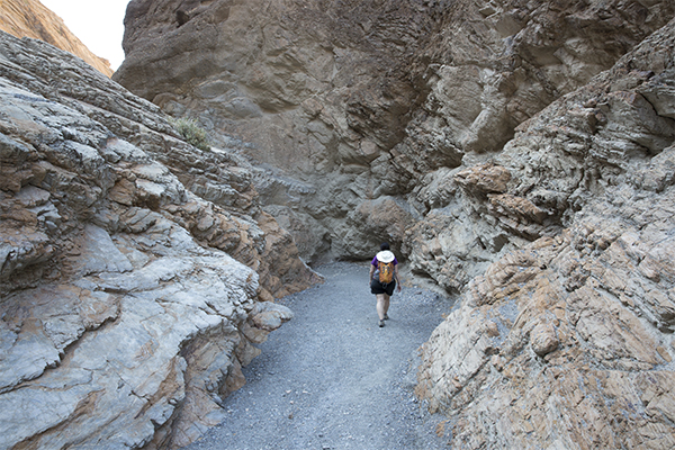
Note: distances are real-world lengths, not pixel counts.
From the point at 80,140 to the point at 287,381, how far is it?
5.09 meters

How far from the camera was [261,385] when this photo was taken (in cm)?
518

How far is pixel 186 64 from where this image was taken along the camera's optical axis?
16.3 meters

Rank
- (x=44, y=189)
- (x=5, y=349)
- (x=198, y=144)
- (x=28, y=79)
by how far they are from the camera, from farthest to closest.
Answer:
(x=198, y=144)
(x=28, y=79)
(x=44, y=189)
(x=5, y=349)

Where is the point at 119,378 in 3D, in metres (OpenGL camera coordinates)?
(-2.33, -1.64, -3.61)

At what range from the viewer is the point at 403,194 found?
15.4m

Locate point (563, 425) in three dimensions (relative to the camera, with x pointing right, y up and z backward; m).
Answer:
(1.84, -1.63, -2.74)

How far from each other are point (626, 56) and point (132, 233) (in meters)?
7.94

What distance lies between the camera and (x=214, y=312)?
5.05 m

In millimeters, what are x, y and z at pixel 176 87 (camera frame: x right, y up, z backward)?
(-7957, 6792, -16609)

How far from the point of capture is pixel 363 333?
701cm

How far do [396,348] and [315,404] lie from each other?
2.12 m

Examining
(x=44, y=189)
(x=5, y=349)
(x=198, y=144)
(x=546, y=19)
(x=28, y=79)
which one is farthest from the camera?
(x=198, y=144)

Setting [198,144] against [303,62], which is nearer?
[198,144]

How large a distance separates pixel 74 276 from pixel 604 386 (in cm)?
580

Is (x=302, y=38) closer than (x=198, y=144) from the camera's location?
No

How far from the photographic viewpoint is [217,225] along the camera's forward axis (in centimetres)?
772

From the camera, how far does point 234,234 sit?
8109 millimetres

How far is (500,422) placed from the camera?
3293mm

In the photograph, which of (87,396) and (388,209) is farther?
(388,209)

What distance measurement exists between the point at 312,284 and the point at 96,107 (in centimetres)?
762

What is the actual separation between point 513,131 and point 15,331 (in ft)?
35.7

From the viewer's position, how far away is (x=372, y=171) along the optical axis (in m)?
15.9
